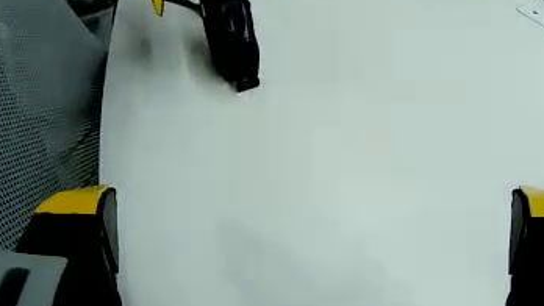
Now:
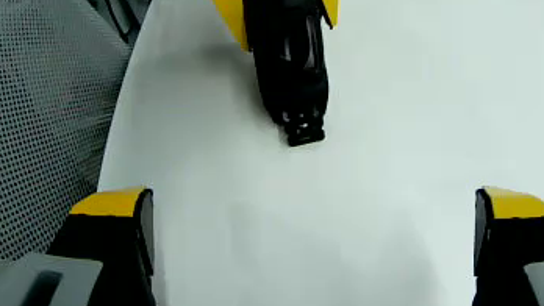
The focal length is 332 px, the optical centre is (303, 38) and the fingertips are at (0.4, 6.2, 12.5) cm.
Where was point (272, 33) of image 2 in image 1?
[221, 17]
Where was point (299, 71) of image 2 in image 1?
[240, 41]
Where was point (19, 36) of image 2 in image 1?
[13, 48]
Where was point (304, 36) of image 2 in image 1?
[241, 16]
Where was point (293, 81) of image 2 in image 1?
[235, 52]
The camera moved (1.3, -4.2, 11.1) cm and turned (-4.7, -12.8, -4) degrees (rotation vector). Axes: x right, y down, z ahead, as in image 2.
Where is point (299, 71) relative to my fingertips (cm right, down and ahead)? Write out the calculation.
In image 1: (240, 41)
Lens distortion: small
Without the rotation = (240, 41) rotated by (4.7, 12.8, 4) degrees = (316, 12)
Parallax in y = 12 - 71 = -59 px
Pixels from centre = 12 - 38 = -26 px
Depth = (focal length * move down - pixels from centre * move ahead) / parallax = (332 * (-4.2) - (-26) * 11.1) / (-59) = (-1394.4 - (-288.6)) / (-59) = -1105.8 / (-59) = 18.7 cm
Right of the camera = (x - centre x) * depth / focal length = (299 - 303) * 18.7 / 332 = -0.2 cm
Down from the camera = (y - centre y) * depth / focal length = (71 - 38) * 18.7 / 332 = 1.9 cm
Offset = (right, down, depth) - fingertips = (-0.2, 1.9, 18.7) - (0.4, 6.2, 12.5) = (-0.6, -4.3, 6.2) cm
Is that point where the fingertips would close? no
